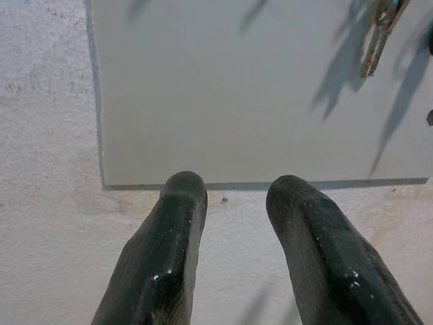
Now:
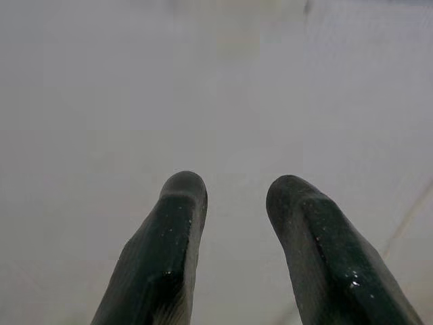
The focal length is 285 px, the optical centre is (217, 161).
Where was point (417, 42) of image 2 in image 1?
hidden
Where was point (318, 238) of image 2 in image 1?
on the gripper
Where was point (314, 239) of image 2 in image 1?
on the gripper
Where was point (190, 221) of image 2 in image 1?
on the gripper
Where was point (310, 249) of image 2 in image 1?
on the gripper
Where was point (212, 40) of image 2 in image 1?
hidden
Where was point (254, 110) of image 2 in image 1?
hidden
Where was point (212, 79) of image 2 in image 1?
hidden
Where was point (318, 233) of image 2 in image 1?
on the gripper
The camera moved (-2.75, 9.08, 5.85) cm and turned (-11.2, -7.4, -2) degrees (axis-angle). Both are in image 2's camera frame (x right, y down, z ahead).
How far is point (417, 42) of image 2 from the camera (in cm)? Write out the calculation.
Match in image 1: hidden, so can't triangulate
Depth by eye ≈ 19.0 cm
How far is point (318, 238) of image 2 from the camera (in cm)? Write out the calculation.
Match in image 1: it moves with the camera, so can't triangulate
Depth by eye ≈ 6.4 cm
